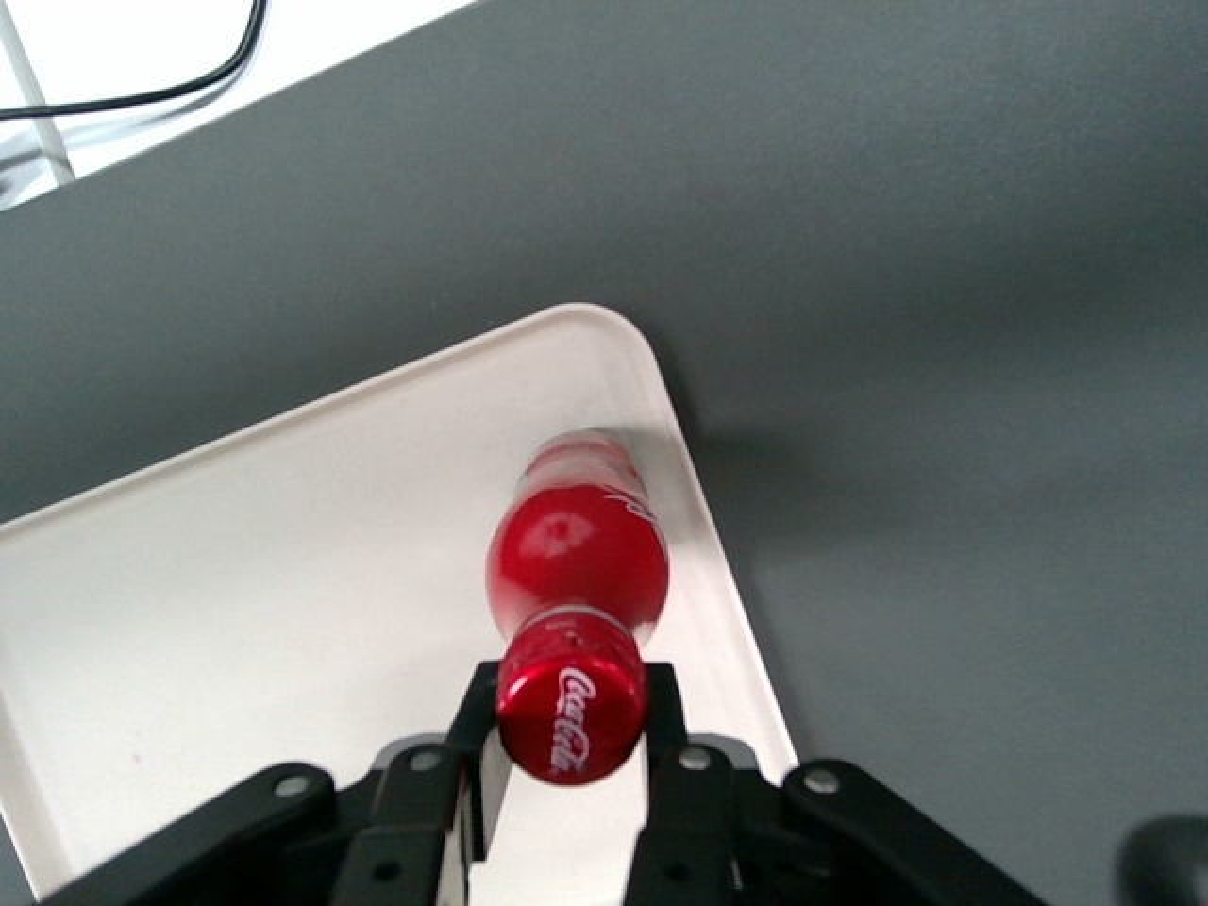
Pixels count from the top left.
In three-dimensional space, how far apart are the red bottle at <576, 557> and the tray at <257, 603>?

Approximately 229 millimeters.

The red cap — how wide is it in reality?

Approximately 26 millimeters.

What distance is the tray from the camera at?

Approximately 331 millimeters.

